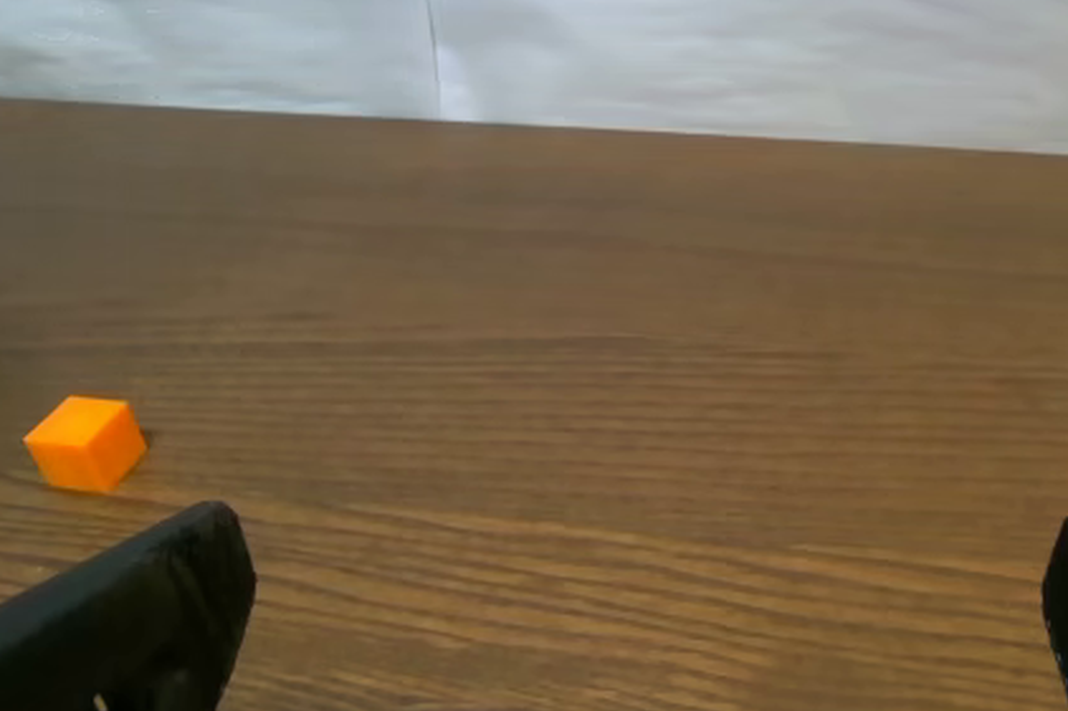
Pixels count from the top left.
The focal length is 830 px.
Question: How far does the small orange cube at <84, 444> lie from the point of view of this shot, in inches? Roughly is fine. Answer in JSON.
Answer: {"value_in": 13}

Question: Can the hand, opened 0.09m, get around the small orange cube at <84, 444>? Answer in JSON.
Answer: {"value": true}

